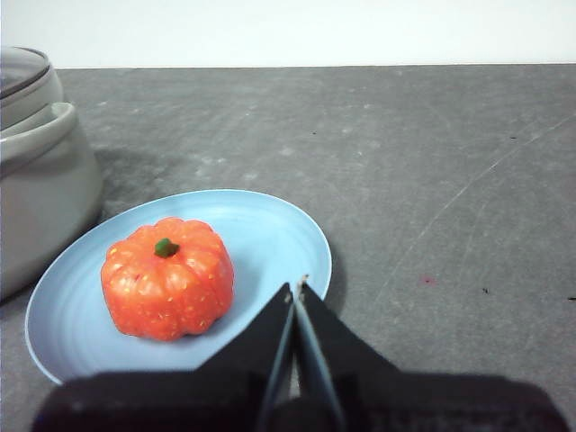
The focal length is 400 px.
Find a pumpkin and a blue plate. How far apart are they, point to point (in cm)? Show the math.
Pumpkin: at (166, 276), depth ≈ 23.2 cm
Blue plate: at (274, 243), depth ≈ 32.5 cm
Gap in the image plane ≈ 5.8 cm
Depth gap = 32.5 − 23.2 = 9.3 cm
Distance = √(gap in the image plane² + depth gap²) = √(5.8² + 9.3²) = 11.0 cm
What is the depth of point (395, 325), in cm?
26.0
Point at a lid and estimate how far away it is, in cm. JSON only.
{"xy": [22, 67], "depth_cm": 35.6}
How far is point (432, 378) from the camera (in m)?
0.057
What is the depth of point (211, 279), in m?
0.241
